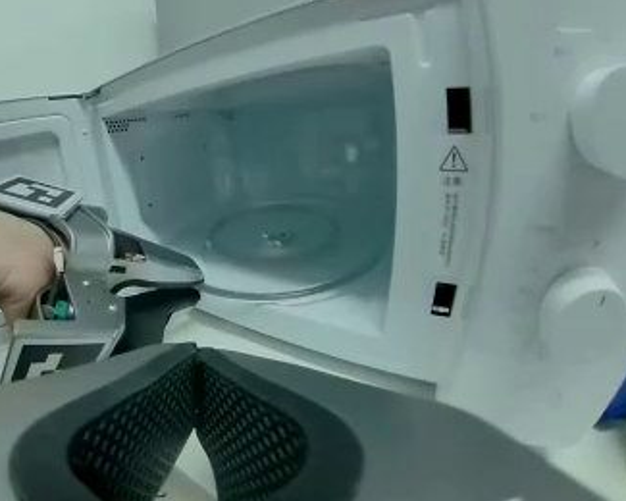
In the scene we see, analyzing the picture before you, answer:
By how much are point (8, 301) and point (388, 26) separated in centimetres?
25.7

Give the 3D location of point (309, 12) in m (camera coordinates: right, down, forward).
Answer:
(0.008, -0.134, 0.140)

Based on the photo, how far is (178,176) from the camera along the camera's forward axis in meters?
0.370

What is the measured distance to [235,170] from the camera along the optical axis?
487mm

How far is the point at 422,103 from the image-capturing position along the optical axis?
145 mm

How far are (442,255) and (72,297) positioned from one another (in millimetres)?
203

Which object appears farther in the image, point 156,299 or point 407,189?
point 156,299

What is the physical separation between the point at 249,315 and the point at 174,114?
277mm

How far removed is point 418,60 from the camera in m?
0.136

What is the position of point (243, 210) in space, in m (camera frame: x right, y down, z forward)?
(-0.115, -0.066, 0.485)

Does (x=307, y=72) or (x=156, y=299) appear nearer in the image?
(x=307, y=72)

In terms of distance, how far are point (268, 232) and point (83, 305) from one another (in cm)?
29.5

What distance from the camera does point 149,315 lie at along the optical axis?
0.196 metres

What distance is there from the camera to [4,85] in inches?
14.55

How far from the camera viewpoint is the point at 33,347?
94 mm

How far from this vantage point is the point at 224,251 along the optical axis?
1.150 ft

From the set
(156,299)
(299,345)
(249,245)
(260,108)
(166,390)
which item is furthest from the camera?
(260,108)
